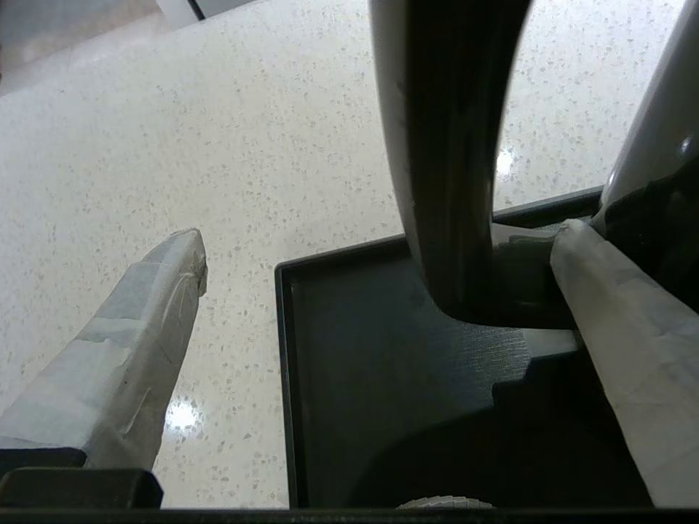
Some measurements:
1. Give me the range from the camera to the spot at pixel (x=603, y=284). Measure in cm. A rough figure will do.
12
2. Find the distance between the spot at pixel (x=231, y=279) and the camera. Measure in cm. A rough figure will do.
31
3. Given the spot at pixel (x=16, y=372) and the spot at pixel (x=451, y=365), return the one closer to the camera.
spot at pixel (x=451, y=365)
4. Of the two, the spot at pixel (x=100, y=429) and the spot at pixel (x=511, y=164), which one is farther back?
spot at pixel (x=511, y=164)
